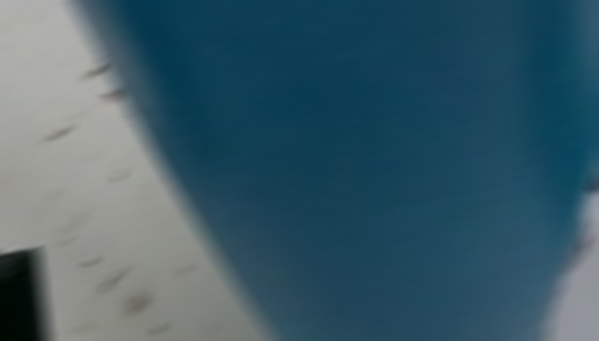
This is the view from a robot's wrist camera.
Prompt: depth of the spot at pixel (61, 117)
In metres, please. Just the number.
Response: 0.223

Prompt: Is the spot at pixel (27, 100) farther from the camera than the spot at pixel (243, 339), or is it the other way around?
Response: spot at pixel (27, 100)

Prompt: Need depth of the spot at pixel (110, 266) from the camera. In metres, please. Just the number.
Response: 0.194

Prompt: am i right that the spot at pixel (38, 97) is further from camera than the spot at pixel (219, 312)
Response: Yes

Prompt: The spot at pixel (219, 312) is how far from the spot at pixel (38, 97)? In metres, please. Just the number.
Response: 0.097

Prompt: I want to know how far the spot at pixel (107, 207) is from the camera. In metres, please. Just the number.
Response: 0.204

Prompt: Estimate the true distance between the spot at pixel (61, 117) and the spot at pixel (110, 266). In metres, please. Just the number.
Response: 0.055

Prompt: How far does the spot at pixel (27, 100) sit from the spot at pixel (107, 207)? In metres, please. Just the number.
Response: 0.051

